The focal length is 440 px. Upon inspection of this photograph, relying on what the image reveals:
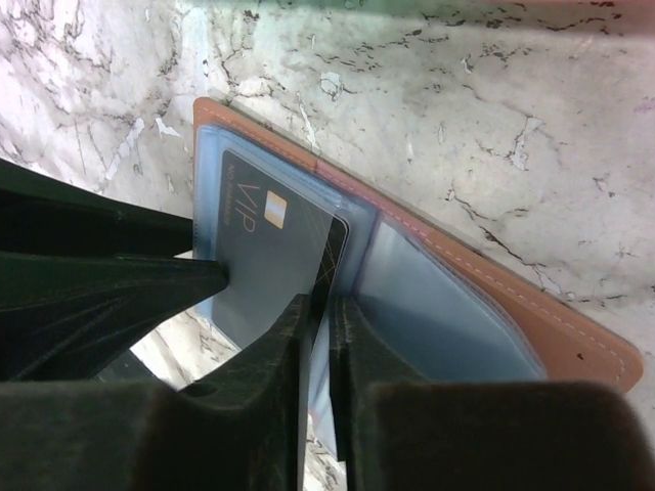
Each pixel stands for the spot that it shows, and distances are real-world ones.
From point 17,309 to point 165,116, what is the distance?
0.322 ft

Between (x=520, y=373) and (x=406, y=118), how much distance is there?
0.074 m

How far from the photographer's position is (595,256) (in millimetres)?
96

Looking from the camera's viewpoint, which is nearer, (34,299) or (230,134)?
(34,299)

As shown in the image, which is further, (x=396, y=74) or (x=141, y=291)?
(x=141, y=291)

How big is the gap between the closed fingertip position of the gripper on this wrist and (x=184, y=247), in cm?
7.0

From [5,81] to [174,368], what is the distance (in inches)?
9.15

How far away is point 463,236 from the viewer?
11.6 cm

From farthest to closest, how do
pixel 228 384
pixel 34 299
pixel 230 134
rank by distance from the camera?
1. pixel 230 134
2. pixel 34 299
3. pixel 228 384

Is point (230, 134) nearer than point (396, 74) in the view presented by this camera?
No

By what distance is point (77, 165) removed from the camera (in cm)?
27.4

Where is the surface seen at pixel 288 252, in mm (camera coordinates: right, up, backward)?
(-13, -2, -154)

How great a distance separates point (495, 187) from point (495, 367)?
0.160ft

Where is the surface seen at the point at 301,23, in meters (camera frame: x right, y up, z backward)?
(-0.008, 0.065, -0.131)

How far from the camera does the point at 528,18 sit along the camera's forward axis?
91 mm

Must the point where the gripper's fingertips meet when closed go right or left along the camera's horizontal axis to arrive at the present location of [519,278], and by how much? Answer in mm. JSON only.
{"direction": "right", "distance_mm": 49}

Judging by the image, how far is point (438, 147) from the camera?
11.4 centimetres

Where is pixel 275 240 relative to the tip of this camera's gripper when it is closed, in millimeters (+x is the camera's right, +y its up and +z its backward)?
(-17, 21, -8)

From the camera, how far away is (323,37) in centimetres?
12.7

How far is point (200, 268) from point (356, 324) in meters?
0.078

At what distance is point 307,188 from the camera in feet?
0.467

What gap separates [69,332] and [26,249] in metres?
0.031

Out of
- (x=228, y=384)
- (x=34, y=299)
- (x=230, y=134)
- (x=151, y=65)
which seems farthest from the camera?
(x=151, y=65)

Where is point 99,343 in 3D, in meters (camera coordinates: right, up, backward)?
(-0.082, -0.035, -0.162)

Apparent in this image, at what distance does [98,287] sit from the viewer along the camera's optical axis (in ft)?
0.460

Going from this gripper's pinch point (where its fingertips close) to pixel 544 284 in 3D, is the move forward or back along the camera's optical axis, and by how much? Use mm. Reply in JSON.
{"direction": "back", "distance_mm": 43}

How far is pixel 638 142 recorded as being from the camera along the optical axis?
0.278ft
